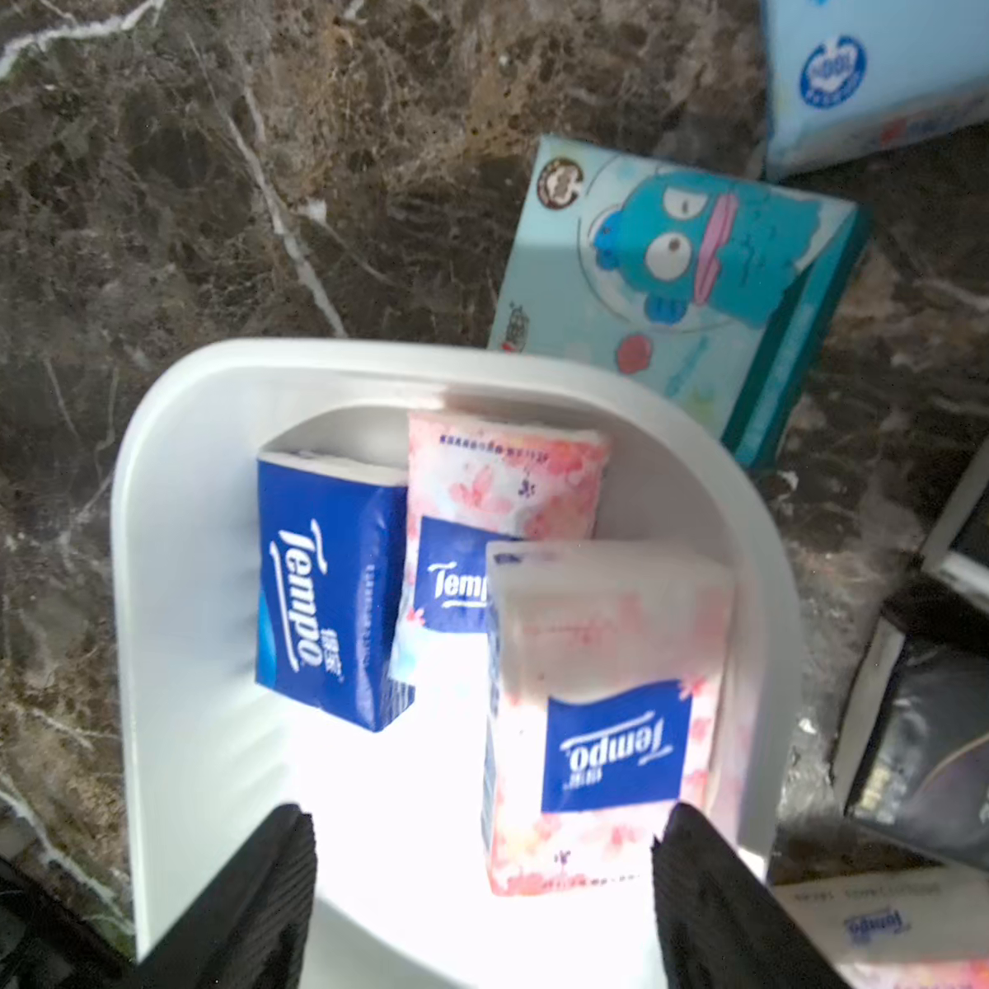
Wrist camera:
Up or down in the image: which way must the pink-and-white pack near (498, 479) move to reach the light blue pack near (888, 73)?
up
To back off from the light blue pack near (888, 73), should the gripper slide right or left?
left
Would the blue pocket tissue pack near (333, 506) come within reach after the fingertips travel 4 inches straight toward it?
yes
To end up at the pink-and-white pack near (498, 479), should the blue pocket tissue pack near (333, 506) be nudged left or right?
right
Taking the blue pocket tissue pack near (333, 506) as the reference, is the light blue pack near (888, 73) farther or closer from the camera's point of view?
closer
